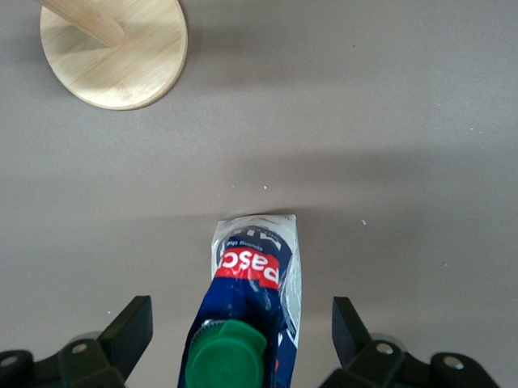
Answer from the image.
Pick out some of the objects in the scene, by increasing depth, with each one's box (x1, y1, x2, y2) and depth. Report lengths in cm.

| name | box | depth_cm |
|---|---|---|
| blue milk carton | [177, 215, 302, 388] | 12.0 |
| wooden paper towel holder | [37, 0, 187, 110] | 27.0 |

